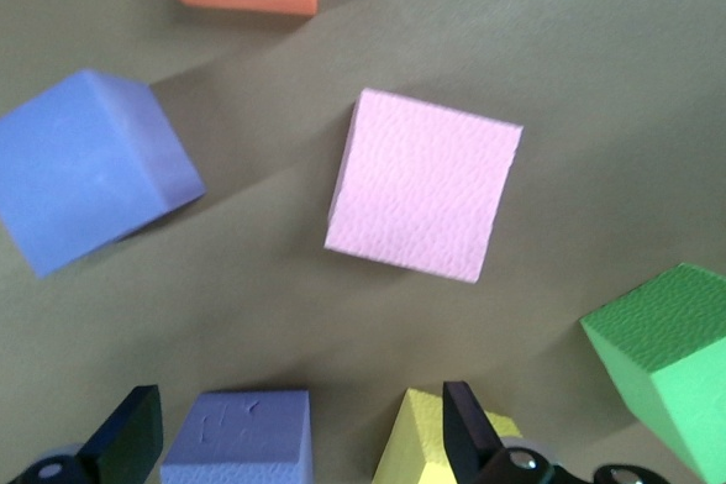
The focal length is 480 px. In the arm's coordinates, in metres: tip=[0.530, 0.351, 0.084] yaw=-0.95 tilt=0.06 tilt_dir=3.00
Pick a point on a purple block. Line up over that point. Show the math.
Purple block: pixel (238, 457)
Spot straight below the gripper: (318, 305)
Error right in the image ≈ -0.032 m
Error up in the image ≈ -0.052 m
Image right, in the arm's axes = (cos(yaw), sin(yaw)) = (cos(-0.95), sin(-0.95)) = (0.582, -0.813)
Image up, in the arm's axes = (-sin(yaw), cos(yaw)) = (0.813, 0.582)
Move = error right × image right + error up × image up = -0.032 × (0.582, -0.813) + (-0.052) × (0.813, 0.582) = (-0.061, -0.004) m
New position = tip + move = (0.530, 0.351) + (-0.061, -0.004) = (0.469, 0.347) m
Distance to move = √((-0.061)² + (-0.004)²) = 0.061 m
Lined up before moving (within 0.02 m)? 0.061 ≥ 0.02, so no
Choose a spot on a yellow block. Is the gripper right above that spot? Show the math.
Yellow block: pixel (414, 478)
Spot straight below the gripper: (318, 305)
Error right in the image ≈ 0.044 m
Error up in the image ≈ -0.062 m
Image right, in the arm's axes = (cos(yaw), sin(yaw)) = (cos(-0.95), sin(-0.95)) = (0.582, -0.813)
Image up, in the arm's axes = (-sin(yaw), cos(yaw)) = (0.813, 0.582)
Move = error right × image right + error up × image up = 0.044 × (0.582, -0.813) + (-0.062) × (0.813, 0.582) = (-0.025, -0.072) m
New position = tip + move = (0.530, 0.351) + (-0.025, -0.072) = (0.505, 0.279) m
Distance to move = √((-0.025)² + (-0.072)²) = 0.076 m
Lined up (within 0.02 m)? 0.076 ≥ 0.02, so no
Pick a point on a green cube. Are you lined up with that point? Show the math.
Green cube: pixel (658, 338)
Spot straight below the gripper: (318, 305)
Error right in the image ≈ 0.151 m
Error up in the image ≈ -0.002 m
Image right, in the arm's axes = (cos(yaw), sin(yaw)) = (cos(-0.95), sin(-0.95)) = (0.582, -0.813)
Image up, in the arm's axes = (-sin(yaw), cos(yaw)) = (0.813, 0.582)
Move = error right × image right + error up × image up = 0.151 × (0.582, -0.813) + (-0.002) × (0.813, 0.582) = (0.086, -0.124) m
New position = tip + move = (0.530, 0.351) + (0.086, -0.124) = (0.616, 0.227) m
Distance to move = √(0.086² + (-0.124)²) = 0.151 m
Lined up (within 0.02 m)? 0.151 ≥ 0.02, so no
